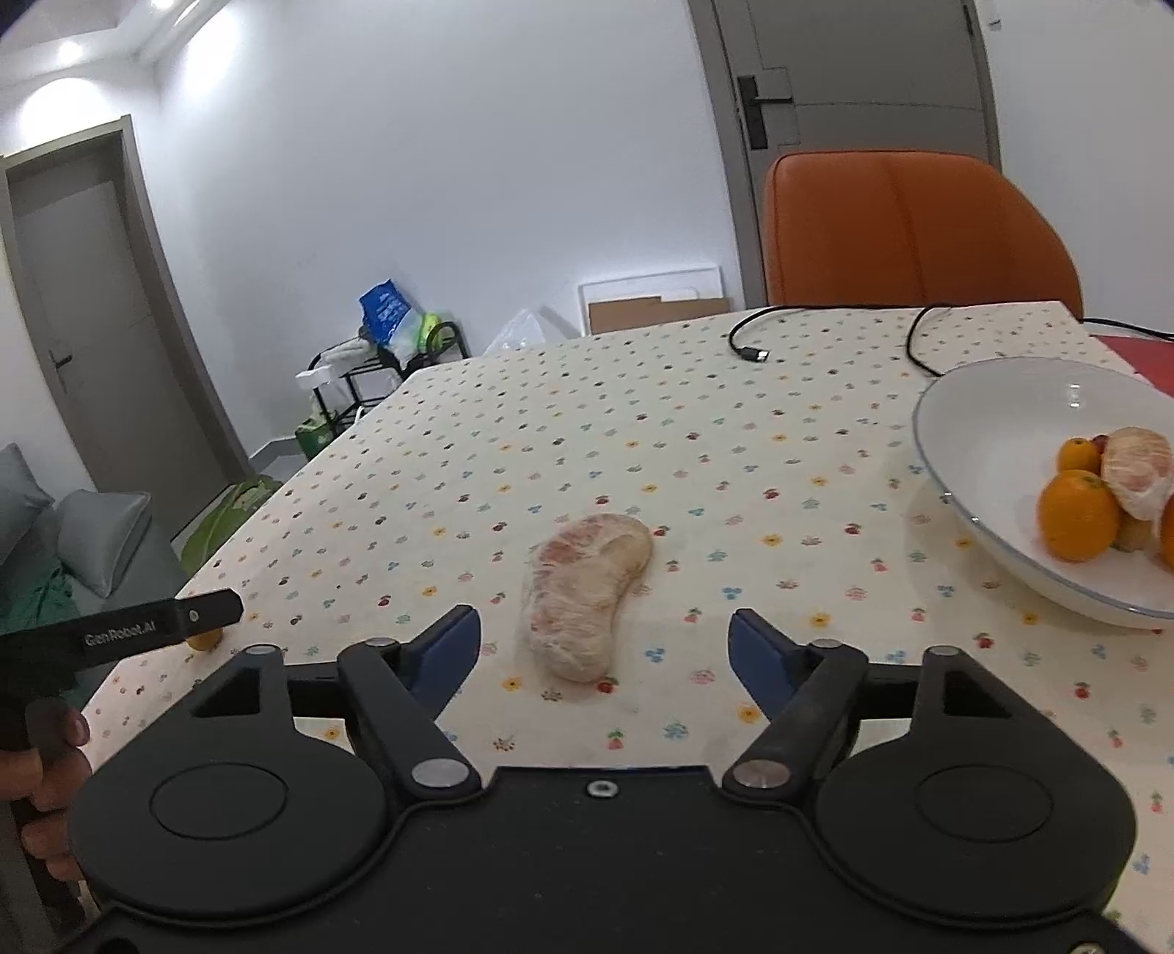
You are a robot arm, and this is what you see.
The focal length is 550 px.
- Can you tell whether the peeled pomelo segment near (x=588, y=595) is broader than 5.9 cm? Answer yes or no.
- No
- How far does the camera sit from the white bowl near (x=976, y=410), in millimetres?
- 244 mm
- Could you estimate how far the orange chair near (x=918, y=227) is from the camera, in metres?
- 0.561 m
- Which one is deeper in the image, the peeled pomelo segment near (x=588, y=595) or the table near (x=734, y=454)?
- The table
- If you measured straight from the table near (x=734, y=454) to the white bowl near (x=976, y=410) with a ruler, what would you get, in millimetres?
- 142 mm
